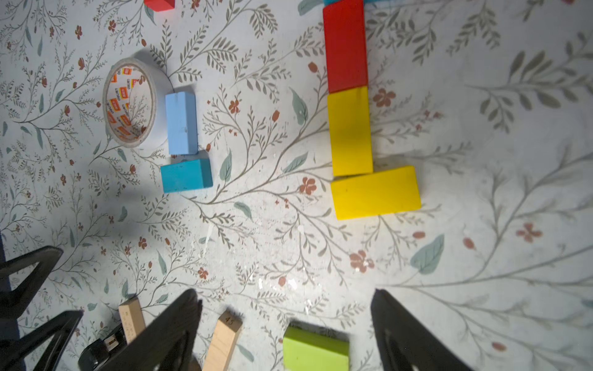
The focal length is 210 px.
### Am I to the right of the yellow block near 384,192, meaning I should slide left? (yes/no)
no

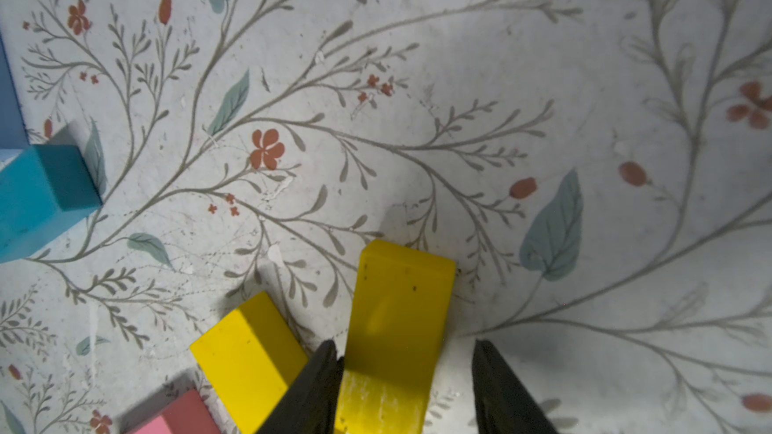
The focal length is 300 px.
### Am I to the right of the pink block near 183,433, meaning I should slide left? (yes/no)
yes

